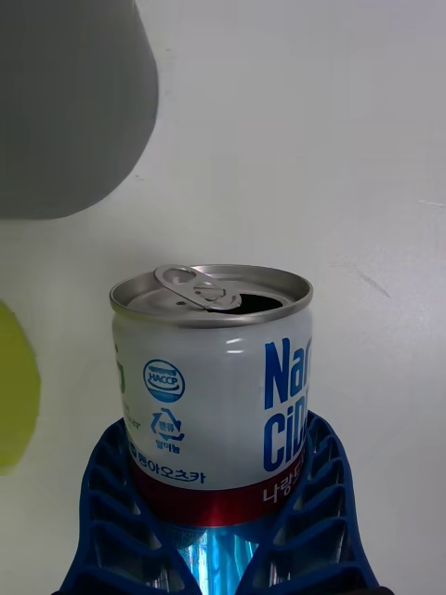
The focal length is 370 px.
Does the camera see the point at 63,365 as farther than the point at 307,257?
Yes

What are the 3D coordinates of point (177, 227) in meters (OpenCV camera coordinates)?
(-0.027, -0.044, 0.224)

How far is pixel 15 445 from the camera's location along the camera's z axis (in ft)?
0.774

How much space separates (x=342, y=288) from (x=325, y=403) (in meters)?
0.067

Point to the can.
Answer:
(213,390)

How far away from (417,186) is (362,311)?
0.247ft

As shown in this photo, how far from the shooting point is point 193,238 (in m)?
0.222

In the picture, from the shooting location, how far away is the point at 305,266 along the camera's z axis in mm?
211

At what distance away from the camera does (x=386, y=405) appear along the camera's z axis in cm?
20.3

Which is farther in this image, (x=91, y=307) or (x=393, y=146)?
(x=91, y=307)

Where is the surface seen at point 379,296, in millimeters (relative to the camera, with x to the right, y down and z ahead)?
(88, -2, 204)

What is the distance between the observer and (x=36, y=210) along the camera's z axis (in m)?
0.235

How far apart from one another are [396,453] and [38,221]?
260mm

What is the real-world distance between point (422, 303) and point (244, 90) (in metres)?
0.160

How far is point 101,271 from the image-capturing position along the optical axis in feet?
0.762

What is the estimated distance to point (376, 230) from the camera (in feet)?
0.669

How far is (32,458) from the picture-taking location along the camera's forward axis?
0.801ft
